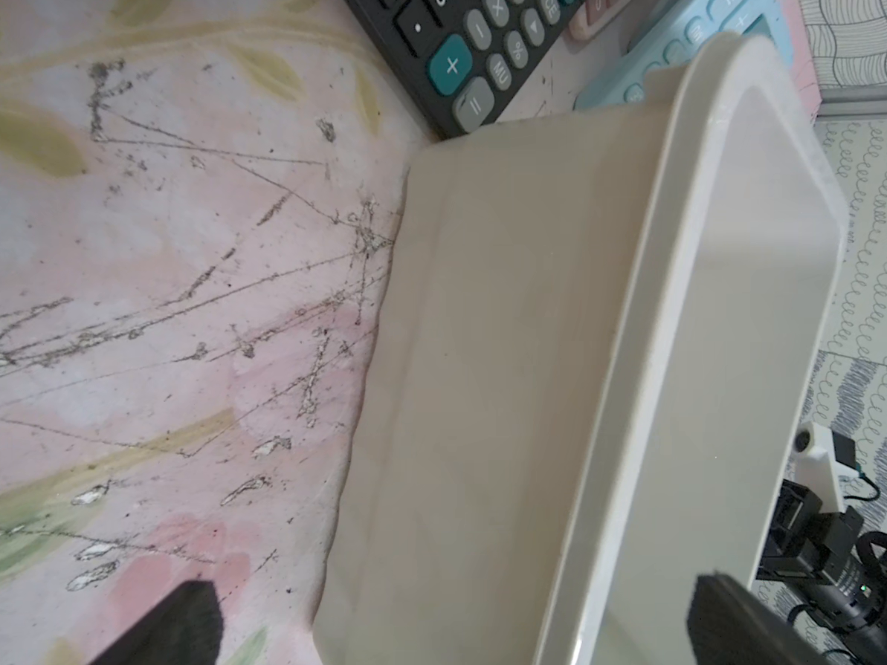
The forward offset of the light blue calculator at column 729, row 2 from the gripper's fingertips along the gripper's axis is 25.6 centimetres.
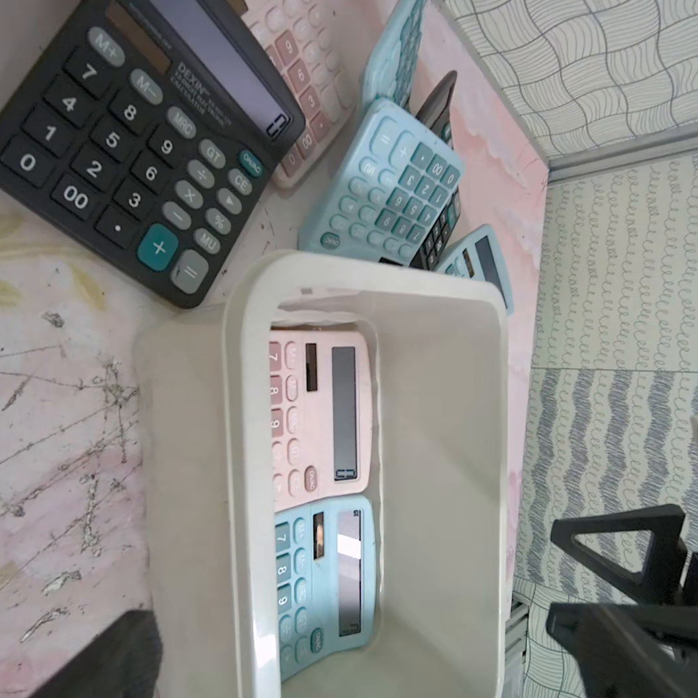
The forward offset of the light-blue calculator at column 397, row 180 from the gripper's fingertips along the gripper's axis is 30.3 centimetres.
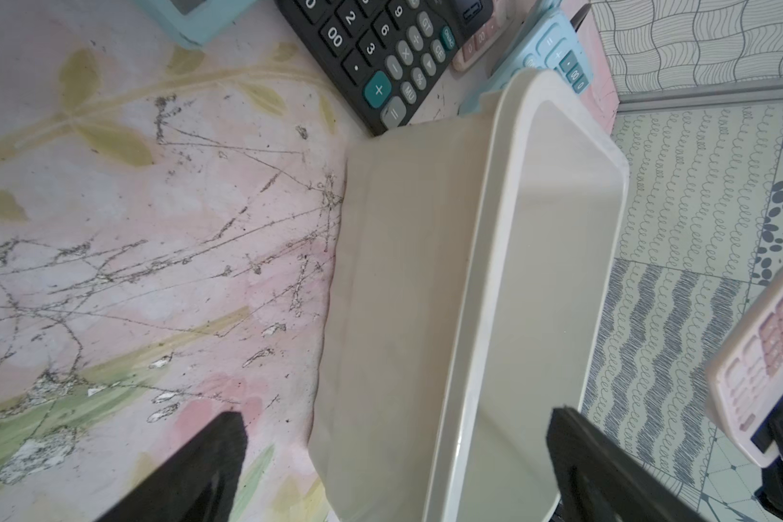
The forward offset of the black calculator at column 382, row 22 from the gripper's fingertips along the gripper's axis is 20.1 centimetres.
